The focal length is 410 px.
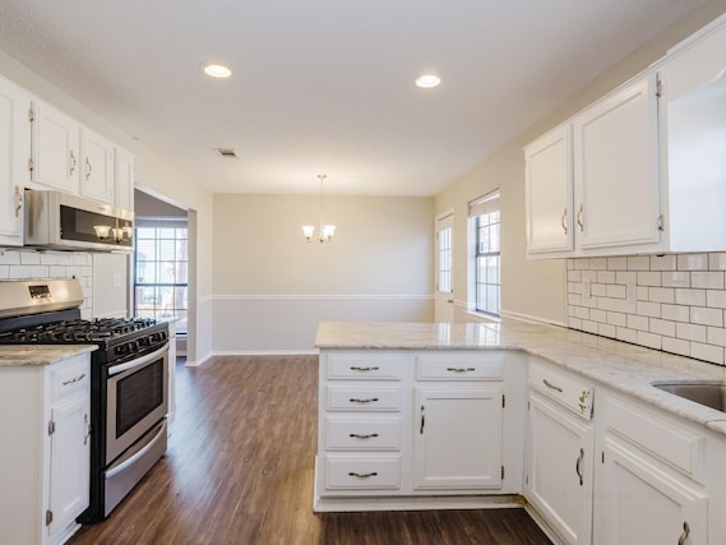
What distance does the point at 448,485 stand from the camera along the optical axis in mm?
2232

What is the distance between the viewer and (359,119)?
317cm

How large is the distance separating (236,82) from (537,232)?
210 centimetres

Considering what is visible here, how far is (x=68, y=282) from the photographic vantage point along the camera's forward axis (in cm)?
278

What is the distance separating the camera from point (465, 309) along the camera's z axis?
4.96 m

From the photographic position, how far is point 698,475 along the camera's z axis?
119 cm

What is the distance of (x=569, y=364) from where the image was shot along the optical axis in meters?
1.81

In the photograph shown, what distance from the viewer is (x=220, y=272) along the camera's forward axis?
6.14m

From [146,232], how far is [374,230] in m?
3.41

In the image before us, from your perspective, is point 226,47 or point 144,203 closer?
point 226,47

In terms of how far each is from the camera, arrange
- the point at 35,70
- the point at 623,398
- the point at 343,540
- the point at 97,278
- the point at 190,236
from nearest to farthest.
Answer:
the point at 623,398
the point at 343,540
the point at 35,70
the point at 97,278
the point at 190,236

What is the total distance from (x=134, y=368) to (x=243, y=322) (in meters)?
3.82

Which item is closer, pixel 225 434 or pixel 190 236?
pixel 225 434

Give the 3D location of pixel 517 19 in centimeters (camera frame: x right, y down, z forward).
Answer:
(72, -117, 193)

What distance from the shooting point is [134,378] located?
2423mm

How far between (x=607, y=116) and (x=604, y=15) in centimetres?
45

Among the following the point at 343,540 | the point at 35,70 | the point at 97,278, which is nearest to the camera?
the point at 343,540

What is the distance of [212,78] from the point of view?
8.21 feet

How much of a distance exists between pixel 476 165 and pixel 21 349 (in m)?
4.17

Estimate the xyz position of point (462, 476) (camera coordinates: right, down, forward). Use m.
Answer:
(0.54, 1.10, 2.24)

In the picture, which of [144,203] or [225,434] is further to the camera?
[144,203]

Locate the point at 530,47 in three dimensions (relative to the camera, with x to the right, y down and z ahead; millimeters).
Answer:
(874, -1175, 2174)

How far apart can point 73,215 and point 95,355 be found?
788 mm
